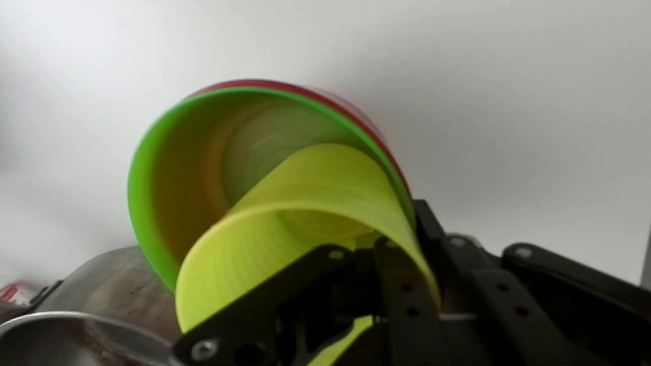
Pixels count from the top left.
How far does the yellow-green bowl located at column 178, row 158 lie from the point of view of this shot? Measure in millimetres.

197 millimetres.

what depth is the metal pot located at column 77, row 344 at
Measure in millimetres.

302 millimetres.

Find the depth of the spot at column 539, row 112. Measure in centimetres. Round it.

22 centimetres.

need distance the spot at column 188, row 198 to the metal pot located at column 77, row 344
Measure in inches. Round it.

7 inches.

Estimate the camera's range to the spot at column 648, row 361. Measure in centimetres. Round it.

9 centimetres.

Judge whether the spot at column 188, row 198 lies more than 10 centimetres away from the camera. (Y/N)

Y.

